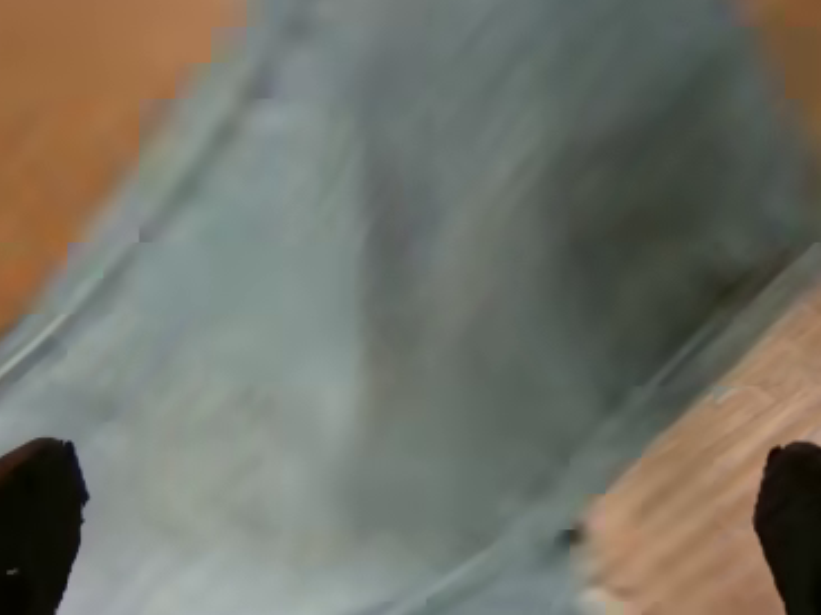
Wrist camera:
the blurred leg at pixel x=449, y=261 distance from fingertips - 13.0 centimeters
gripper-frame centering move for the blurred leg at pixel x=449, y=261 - right 0.8 centimeters and down 3.5 centimeters
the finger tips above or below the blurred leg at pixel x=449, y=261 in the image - below
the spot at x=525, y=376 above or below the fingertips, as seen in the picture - above
